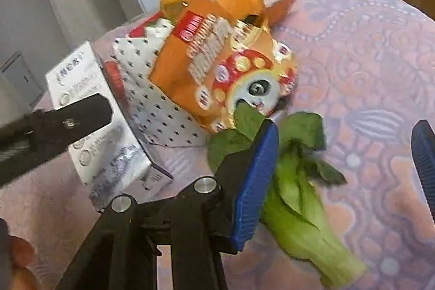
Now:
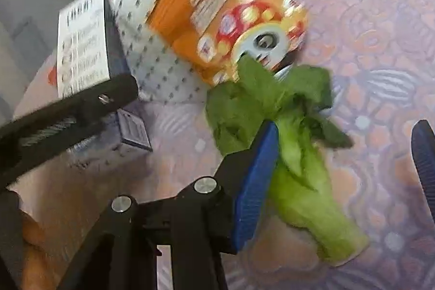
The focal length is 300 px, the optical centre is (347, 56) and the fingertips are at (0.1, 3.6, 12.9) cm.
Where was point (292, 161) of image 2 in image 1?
[292, 200]
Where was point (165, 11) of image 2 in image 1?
[165, 63]
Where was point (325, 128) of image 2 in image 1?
[319, 167]
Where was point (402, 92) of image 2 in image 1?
[389, 130]
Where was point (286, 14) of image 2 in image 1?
[276, 61]
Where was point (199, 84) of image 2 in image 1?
[197, 130]
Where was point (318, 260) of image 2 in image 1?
[322, 288]
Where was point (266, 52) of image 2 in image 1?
[260, 99]
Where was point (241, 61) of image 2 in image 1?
[238, 108]
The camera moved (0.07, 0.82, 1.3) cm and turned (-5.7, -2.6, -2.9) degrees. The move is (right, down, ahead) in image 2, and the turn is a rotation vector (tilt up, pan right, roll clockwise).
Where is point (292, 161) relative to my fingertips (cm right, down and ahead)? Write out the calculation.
Same point in image 1: (292, 200)
Lens distortion: too large to triangulate
Depth ≈ 12.9 cm
Right of the camera ≈ -2.5 cm
Down from the camera ≈ 4.8 cm
Offset = (right, down, depth) − fingertips = (-2.5, 4.8, 12.9) − (0.1, 3.6, 12.9) = (-2.6, 1.2, 0.0) cm
Between the fingers? maybe
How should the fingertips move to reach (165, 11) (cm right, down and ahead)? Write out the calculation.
Same point in image 1: (165, 63)
Lens distortion: large, but it mostly cancels out here
With the camera's turn undone = (165, 63) rotated by (5.7, 2.6, 2.9) degrees = (183, 25)
Disparity in x = 183 − 165 = 18 px
Pixels from centre = 183 − 347 = -164 px
Depth = (focal length × move right − pixels from centre × move ahead) / disparity = (300 × 0.07 − (-164) × 1.3) / 18 = (21 − (-213.2)) / 18 = 234.2 / 18 = 13.0 cm
Right of the camera ≈ -9.1 cm
Down from the camera ≈ -2.3 cm
Offset = (right, down, depth) − fingertips = (-9.1, -2.3, 13.0) − (0.1, 3.6, 12.9) = (-9.2, -5.9, 0.1) cm
Between the fingers? no
